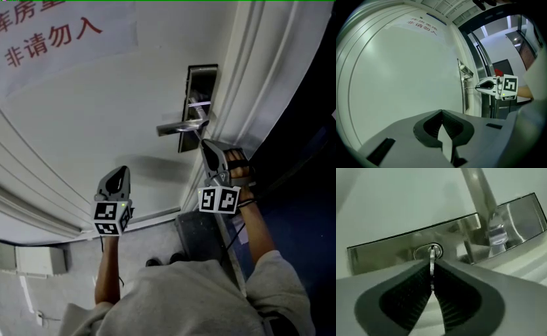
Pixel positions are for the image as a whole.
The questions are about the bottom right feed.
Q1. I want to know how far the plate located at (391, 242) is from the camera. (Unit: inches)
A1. 7.1 in.

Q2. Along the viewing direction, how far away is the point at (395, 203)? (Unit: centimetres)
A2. 17.9 cm.

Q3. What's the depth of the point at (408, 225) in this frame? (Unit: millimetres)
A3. 184 mm.

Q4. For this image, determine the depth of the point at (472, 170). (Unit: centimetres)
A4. 11.3 cm.

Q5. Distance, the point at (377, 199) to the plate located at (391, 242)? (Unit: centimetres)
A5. 7.9 cm.

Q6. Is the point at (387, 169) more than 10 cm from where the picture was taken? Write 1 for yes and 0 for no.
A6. 1

